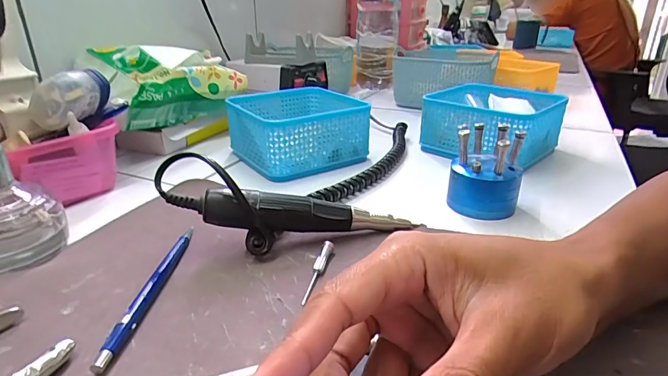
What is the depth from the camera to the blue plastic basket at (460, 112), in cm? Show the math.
Edge pixels: (421, 114), (559, 134)
True size across the view ≈ 16.8 cm
Apparent size = sqrt((559 - 421)^2 + (134 - 114)^2) = 139 px
Focal length ≈ 420 px
Depth = focal length * true size / apparent size = 420 * 16.8 / 139 = 50.8 cm
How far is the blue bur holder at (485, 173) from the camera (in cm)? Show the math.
Edge pixels: (483, 123), (483, 220)
True size across the view ≈ 8.4 cm
Apparent size = 220 - 123 = 97 px
Depth = focal length * true size / apparent size = 420 * 8.4 / 97 = 36.4 cm
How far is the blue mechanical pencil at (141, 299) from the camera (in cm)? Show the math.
Edge pixels: (193, 231), (91, 372)
True size across the view ≈ 10.9 cm
Apparent size = sqrt((193 - 91)^2 + (372 - 231)^2) = 174 px
Depth = focal length * true size / apparent size = 420 * 10.9 / 174 = 26.3 cm
